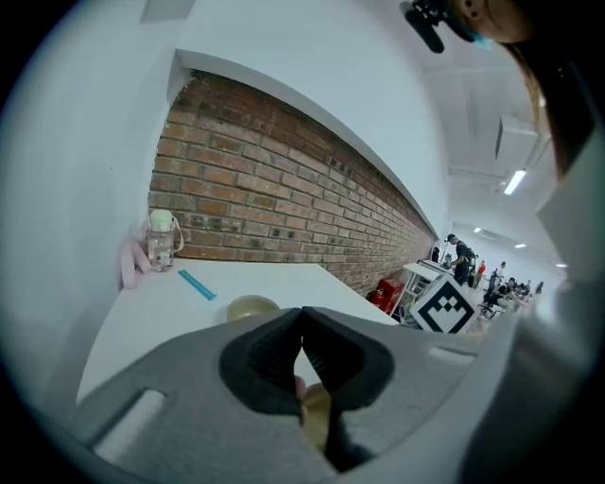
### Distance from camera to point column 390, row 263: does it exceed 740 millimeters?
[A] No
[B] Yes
[B] Yes

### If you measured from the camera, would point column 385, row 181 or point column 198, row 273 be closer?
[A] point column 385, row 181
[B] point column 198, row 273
[B] point column 198, row 273

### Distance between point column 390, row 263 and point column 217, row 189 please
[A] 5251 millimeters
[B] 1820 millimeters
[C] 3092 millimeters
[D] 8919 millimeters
[B] 1820 millimeters

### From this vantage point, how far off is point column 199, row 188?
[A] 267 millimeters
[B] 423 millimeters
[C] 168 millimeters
[B] 423 millimeters

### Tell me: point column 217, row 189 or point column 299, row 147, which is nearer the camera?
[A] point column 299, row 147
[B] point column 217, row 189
[B] point column 217, row 189

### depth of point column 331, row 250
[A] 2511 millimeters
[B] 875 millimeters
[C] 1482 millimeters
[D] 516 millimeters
[B] 875 millimeters

